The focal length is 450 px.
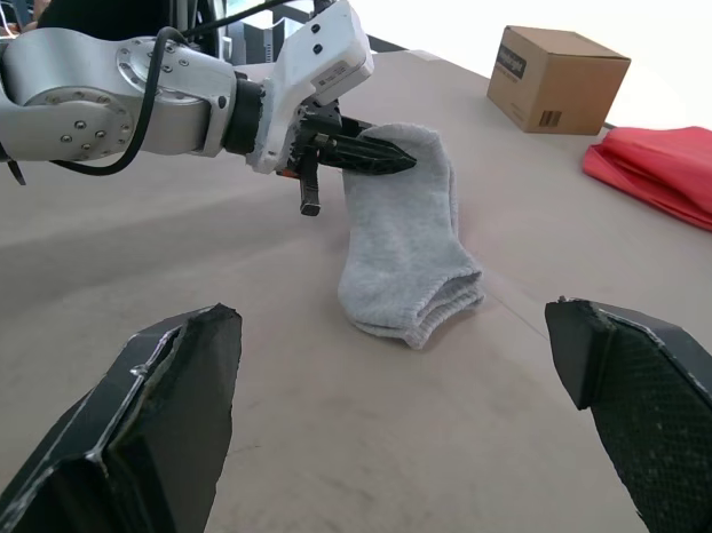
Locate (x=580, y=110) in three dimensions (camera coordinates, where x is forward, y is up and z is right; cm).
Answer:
(53.9, 19.0, 27.4)

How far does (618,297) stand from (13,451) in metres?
0.35

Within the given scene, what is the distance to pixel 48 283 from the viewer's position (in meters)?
0.27

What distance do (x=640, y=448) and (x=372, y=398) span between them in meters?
0.16

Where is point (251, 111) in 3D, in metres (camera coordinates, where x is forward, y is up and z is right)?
(0.282, 0.098, -0.066)

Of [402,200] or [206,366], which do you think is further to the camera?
[402,200]

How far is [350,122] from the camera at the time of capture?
0.30 m

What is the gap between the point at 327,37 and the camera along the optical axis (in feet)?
0.83

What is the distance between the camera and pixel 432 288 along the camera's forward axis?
0.27 metres

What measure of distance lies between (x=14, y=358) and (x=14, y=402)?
29 millimetres

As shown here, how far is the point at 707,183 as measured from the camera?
41.0cm

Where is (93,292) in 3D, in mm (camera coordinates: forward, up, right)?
(270, -16, -160)

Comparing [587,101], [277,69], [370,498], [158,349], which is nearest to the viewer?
[158,349]

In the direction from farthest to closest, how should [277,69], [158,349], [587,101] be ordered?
[587,101], [277,69], [158,349]

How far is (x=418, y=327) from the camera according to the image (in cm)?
25.7

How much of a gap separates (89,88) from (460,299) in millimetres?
240

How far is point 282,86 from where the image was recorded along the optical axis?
26.4cm

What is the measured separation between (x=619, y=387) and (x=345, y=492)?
143 millimetres

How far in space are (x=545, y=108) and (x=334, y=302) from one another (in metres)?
0.41

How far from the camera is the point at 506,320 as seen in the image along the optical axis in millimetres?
274

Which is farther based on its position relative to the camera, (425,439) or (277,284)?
(277,284)

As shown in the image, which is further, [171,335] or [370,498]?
[370,498]

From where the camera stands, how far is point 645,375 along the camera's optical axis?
7.1cm
